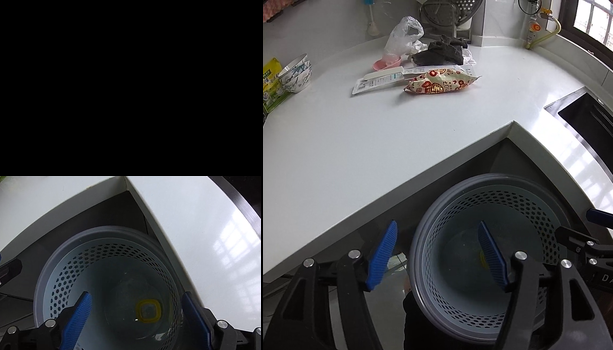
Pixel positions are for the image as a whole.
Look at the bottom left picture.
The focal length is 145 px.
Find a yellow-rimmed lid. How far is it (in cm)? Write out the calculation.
Location: (148, 310)
Edges: (136, 311), (161, 310)
Size in pixels = √((161 - 136)² + (311 - 310)²) = 25 px
True size ≈ 7.2 cm
Distance = focal length · true size / size in pixels = 145 · 7.2 / 25 = 41.8 cm
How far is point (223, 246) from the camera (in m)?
0.114
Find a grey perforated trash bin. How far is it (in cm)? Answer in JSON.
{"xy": [98, 236], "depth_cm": 22.9}
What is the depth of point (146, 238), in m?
0.200
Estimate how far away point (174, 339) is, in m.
0.168
